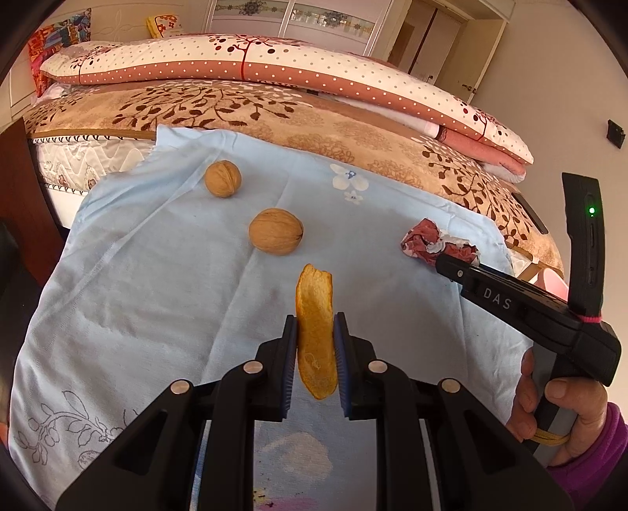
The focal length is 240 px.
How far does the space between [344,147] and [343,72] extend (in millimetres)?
247

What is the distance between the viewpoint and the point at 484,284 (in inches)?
4.98

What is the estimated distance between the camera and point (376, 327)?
0.17 meters

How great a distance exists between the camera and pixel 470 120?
0.44 meters

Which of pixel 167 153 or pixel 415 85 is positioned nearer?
pixel 167 153

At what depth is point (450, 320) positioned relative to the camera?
0.19 m

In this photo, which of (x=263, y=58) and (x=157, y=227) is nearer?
(x=157, y=227)

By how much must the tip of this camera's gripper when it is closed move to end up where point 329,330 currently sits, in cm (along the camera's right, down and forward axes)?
(0.8, 0.1, -1.2)

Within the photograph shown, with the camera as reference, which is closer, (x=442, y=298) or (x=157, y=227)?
(x=157, y=227)

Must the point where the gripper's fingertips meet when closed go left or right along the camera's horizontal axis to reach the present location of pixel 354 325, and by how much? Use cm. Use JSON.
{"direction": "right", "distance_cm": 2.7}

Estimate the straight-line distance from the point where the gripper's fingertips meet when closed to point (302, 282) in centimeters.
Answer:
2.3

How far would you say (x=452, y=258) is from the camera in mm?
186

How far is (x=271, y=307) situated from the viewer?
153 mm

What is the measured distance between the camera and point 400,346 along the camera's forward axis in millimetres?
160

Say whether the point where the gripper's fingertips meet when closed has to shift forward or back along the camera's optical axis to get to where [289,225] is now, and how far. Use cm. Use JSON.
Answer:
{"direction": "forward", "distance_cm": 3.3}

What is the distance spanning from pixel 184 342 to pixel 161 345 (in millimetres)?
15

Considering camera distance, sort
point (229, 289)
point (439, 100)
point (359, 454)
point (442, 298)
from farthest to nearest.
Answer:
point (439, 100)
point (442, 298)
point (229, 289)
point (359, 454)

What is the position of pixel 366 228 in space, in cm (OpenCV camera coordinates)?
(5.0, -3.1, 23.3)

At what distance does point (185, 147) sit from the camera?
208mm

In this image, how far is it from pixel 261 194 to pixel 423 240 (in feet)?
0.52

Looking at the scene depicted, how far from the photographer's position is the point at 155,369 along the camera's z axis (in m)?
0.10

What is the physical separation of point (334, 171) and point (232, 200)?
0.12 metres

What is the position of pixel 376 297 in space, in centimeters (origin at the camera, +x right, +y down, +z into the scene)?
(4.8, 3.0, 18.3)

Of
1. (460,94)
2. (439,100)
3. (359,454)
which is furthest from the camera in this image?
(460,94)

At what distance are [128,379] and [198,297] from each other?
0.07 metres

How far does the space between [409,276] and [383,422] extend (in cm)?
16.8

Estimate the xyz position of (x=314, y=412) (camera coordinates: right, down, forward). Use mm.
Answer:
(0, 86, 118)
